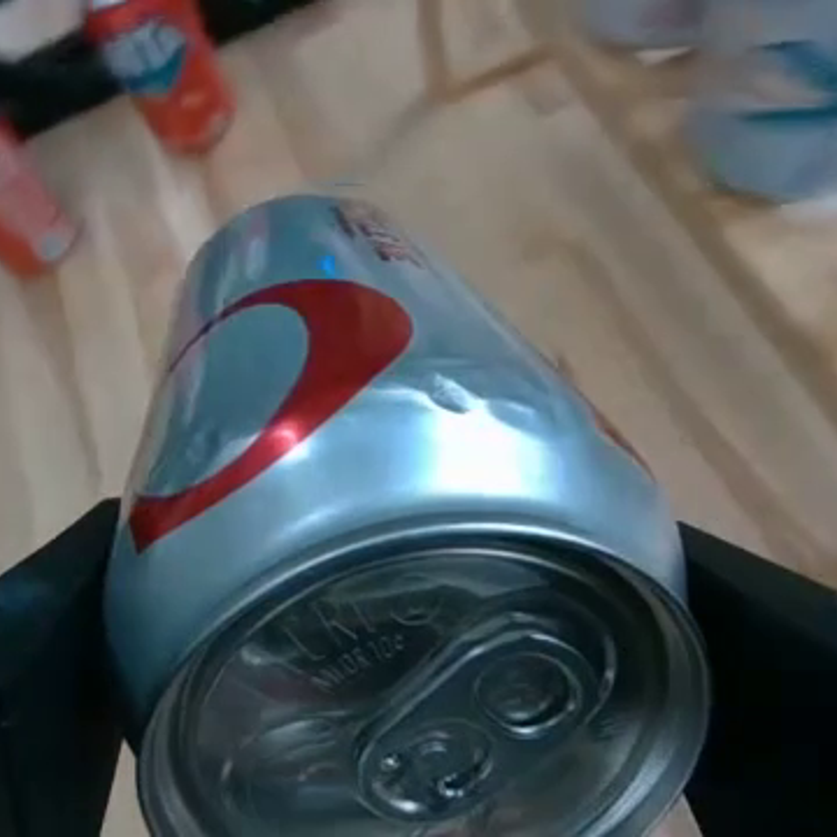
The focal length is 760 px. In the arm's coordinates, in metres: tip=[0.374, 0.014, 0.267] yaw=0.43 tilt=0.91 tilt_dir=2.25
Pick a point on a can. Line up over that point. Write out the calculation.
Can: pixel (391, 580)
Going straight down, the gripper lands at: (402, 539)
Gap right in the image ≈ 0.007 m
Gap up in the image ≈ -0.018 m
Image right, in the arm's axes = (cos(yaw), sin(yaw)) = (cos(0.43), sin(0.43)) = (0.909, 0.417)
Image up, in the arm's axes = (-sin(yaw), cos(yaw)) = (-0.417, 0.909)
Move = gap right × image right + gap up × image up = 0.007 × (0.909, 0.417) + (-0.018) × (-0.417, 0.909) = (0.014, -0.013) m
New position = tip + move = (0.374, 0.014) + (0.014, -0.013) = (0.388, 0.001) m
Distance to move = √(0.014² + (-0.013)²) = 0.019 m
Lined up before the move (within 0.02 m)? 0.019 < 0.02, so yes
